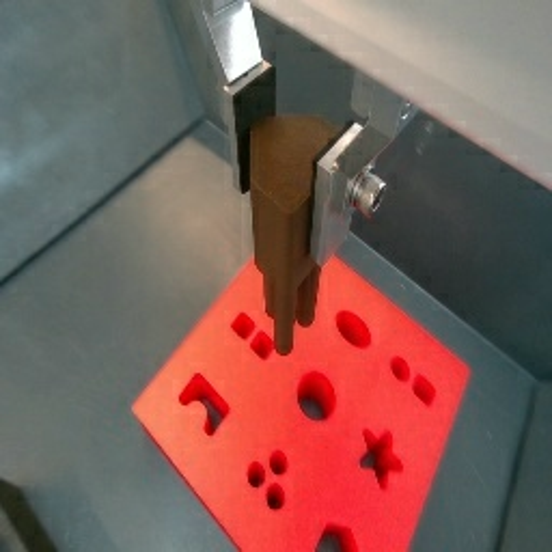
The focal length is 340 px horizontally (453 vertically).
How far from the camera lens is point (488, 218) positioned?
340mm

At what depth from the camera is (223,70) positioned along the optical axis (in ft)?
0.41

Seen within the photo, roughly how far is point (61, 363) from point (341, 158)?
0.36 metres

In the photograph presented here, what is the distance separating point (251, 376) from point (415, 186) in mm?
240

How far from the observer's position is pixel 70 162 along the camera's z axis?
438 millimetres

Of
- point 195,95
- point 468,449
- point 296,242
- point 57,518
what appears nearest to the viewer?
point 296,242

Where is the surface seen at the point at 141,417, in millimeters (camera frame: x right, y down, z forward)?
(-111, 92, 290)

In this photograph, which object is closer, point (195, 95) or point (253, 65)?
point (253, 65)

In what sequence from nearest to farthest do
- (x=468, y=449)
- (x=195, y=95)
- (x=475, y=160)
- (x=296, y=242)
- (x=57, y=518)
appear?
(x=296, y=242), (x=57, y=518), (x=475, y=160), (x=468, y=449), (x=195, y=95)

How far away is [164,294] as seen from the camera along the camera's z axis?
1.329 ft

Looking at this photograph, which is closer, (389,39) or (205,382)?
(389,39)

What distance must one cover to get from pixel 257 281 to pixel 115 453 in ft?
0.62

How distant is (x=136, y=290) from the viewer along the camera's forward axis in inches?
15.95

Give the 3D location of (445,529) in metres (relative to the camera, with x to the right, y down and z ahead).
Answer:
(0.164, 0.178, 0.312)

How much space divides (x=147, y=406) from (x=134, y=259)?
176 millimetres

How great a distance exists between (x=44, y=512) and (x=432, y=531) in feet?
1.16

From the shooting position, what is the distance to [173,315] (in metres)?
0.39

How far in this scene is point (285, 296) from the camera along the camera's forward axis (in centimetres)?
15.1

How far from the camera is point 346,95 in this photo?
391mm

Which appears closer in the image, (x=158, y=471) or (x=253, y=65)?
(x=253, y=65)

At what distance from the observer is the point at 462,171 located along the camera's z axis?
0.34 metres

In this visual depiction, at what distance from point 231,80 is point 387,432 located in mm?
264

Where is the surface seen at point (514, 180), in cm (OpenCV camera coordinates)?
(22.7, -6.7, 30.9)
